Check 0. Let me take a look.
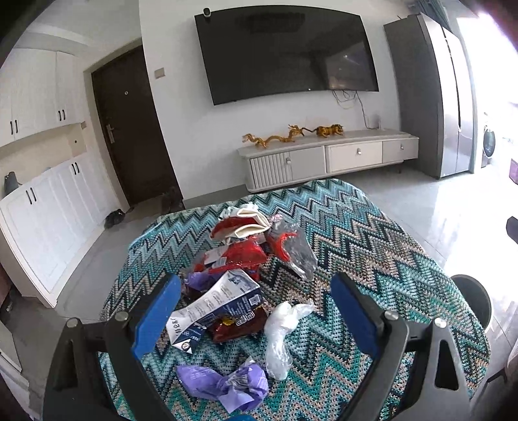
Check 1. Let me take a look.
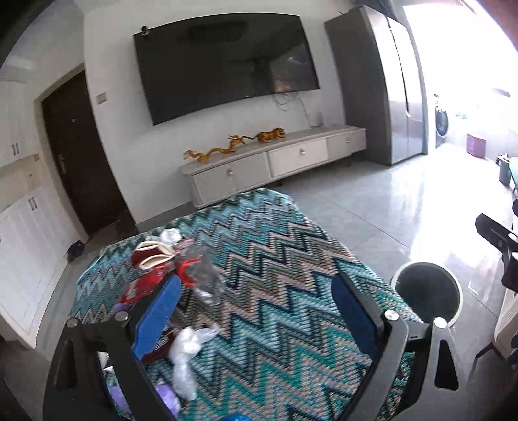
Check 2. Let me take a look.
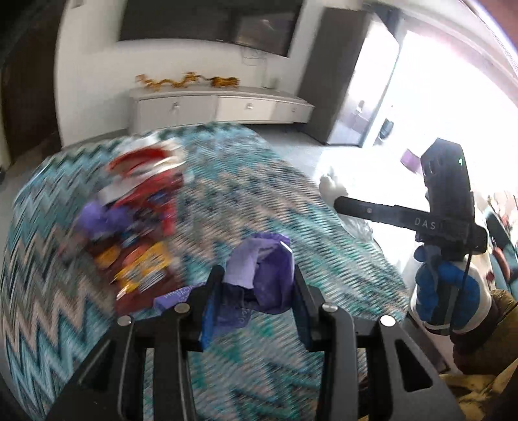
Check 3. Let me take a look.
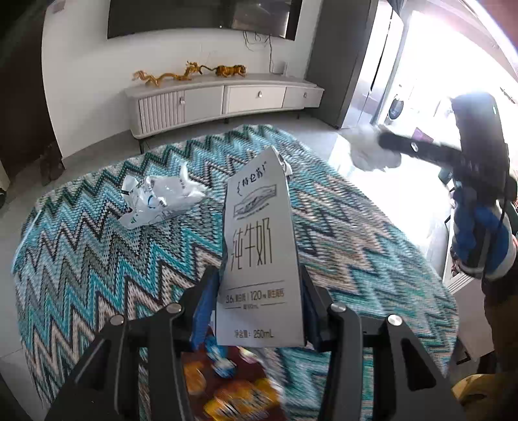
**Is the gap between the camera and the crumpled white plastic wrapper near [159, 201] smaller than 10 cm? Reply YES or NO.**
NO

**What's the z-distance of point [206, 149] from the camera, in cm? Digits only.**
35

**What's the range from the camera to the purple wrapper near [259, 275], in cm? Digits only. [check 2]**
11

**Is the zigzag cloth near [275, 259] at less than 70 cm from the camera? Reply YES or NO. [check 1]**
YES

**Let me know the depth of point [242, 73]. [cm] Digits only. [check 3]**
127

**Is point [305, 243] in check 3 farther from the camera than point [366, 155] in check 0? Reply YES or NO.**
NO

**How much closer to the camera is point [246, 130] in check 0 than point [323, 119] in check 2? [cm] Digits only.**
43

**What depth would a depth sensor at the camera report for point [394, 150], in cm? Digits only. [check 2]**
324

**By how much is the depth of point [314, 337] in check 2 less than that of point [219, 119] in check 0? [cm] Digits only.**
139

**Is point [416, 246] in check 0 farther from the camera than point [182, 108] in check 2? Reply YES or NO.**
NO

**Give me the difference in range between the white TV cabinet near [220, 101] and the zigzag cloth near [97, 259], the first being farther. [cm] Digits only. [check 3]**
105

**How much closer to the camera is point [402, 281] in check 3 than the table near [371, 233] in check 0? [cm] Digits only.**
11

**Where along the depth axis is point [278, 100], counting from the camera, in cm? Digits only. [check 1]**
163

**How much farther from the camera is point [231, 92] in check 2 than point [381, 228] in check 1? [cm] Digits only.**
32

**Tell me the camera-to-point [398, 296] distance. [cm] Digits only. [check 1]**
21

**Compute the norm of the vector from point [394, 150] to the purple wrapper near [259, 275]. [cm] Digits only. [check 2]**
448

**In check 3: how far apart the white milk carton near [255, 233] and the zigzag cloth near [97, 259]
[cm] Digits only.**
20

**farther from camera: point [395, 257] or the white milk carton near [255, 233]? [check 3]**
point [395, 257]

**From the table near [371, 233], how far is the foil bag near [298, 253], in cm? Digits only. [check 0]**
16

